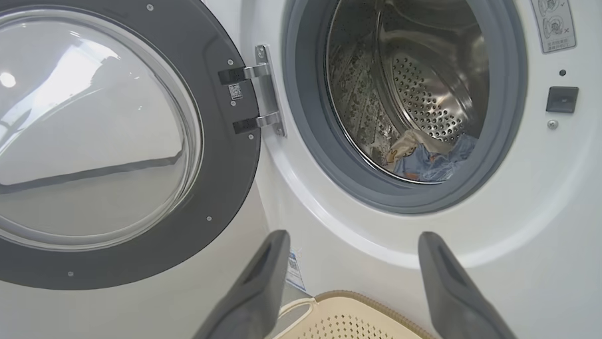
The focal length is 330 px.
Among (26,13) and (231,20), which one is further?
(231,20)

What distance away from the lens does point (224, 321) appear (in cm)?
7.2

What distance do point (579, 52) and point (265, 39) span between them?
399mm

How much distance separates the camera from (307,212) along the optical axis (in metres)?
0.579

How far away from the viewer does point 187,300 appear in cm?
81.5

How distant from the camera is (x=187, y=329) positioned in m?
0.727

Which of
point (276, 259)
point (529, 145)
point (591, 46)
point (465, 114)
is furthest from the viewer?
point (465, 114)

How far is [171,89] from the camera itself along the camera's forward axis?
1.527 feet

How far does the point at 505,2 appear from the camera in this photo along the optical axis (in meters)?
0.275

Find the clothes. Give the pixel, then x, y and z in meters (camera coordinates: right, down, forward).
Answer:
(431, 158), at (0.243, -0.021, 0.594)

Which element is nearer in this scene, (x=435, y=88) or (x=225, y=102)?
(x=225, y=102)

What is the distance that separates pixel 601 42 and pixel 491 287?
268mm

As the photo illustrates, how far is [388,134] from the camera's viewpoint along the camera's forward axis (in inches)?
30.31

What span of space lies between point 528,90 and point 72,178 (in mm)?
517

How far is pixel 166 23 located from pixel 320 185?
0.305 meters

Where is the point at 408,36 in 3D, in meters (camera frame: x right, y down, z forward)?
(0.234, -0.289, 0.731)

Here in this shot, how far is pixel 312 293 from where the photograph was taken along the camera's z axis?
27.14 inches

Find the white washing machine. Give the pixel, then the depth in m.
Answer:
(584, 214), 0.258 m

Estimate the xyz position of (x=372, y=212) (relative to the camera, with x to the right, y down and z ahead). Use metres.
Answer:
(0.109, 0.065, 0.487)
